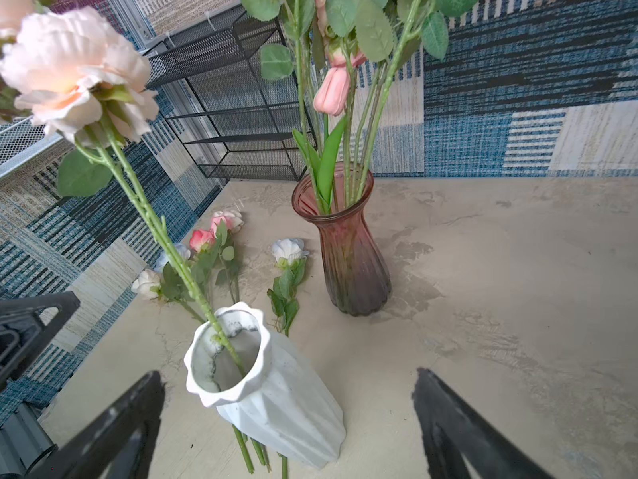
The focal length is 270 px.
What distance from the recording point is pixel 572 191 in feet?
1.637

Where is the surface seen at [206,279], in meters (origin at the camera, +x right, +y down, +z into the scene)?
(-0.254, 0.084, 0.583)

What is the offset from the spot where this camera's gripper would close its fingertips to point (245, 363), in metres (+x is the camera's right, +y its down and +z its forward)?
(-0.054, 0.052, 0.136)

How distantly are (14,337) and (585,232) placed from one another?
0.663 metres

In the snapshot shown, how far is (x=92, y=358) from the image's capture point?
53.7 centimetres

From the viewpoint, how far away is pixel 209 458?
1.202 ft

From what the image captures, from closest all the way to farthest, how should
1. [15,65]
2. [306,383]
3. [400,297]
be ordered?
[15,65] → [306,383] → [400,297]

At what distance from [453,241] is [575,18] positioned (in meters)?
0.321

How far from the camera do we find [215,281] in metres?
0.586

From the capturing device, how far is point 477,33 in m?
0.450

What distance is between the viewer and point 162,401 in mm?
91

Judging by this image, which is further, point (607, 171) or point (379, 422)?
point (607, 171)

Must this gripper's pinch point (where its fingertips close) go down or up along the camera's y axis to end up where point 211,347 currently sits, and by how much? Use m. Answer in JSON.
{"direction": "down", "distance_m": 0.034}

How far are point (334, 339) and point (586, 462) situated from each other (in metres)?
0.277

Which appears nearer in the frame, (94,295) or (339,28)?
(339,28)

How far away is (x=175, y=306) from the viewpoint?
22.40 inches

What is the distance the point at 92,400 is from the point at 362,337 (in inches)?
20.42

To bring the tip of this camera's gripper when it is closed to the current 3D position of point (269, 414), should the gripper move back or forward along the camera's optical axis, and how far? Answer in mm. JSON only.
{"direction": "forward", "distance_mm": 106}

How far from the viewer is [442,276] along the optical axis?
1.502ft

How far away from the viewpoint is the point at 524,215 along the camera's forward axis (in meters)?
0.491

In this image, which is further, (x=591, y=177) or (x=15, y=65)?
(x=591, y=177)

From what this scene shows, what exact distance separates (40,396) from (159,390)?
77.3 cm

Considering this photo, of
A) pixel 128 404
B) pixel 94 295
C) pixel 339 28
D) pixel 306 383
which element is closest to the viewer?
pixel 128 404

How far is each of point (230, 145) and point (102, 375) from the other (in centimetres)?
62.1

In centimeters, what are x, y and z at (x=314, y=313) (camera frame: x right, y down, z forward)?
(-1.2, 12.0, 47.2)

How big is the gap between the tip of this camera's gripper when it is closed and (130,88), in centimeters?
16.8

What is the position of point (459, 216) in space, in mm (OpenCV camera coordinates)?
(253, -40, 526)
